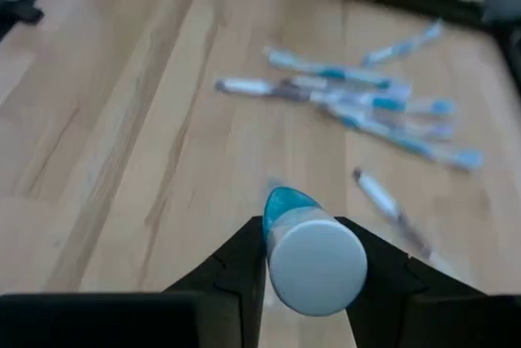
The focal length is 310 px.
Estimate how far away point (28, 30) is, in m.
0.366
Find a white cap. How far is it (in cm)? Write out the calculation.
Location: (317, 257)
Endpoints: (284, 302), (352, 233)
Span in pixels = sqrt((352 - 284)**2 + (302 - 233)**2) = 97 px
Physical span ~ 2.3 cm
Depth = focal length * physical span / span in pixels = 310 * 2.3 / 97 = 7.4 cm
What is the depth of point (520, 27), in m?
0.555
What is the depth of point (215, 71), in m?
0.395
